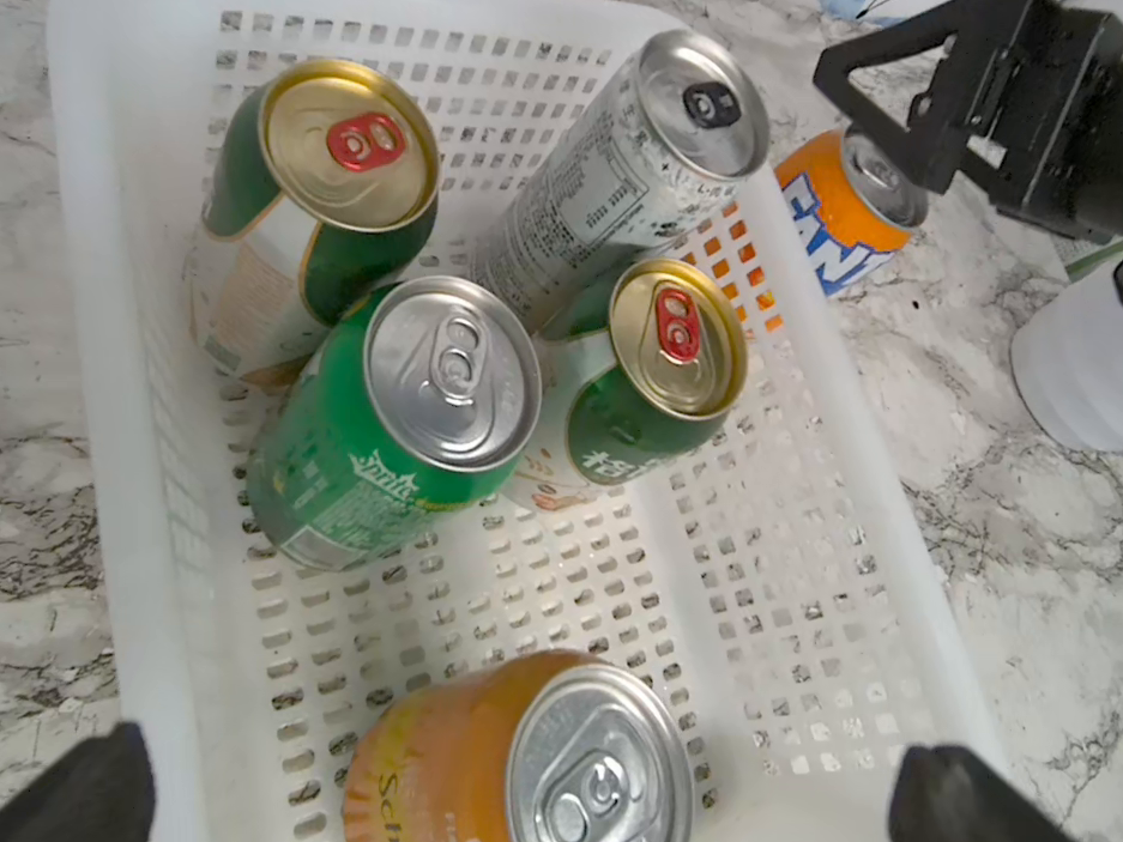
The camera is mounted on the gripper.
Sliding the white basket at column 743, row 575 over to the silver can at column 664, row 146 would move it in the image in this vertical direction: up.
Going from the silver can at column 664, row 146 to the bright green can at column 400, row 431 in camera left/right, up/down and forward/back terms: 76 mm to the left, 78 mm down and 44 mm back.
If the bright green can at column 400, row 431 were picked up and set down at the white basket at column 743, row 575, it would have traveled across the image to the right.
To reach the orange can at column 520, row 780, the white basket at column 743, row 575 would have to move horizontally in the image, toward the left.
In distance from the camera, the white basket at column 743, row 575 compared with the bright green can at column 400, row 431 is farther.
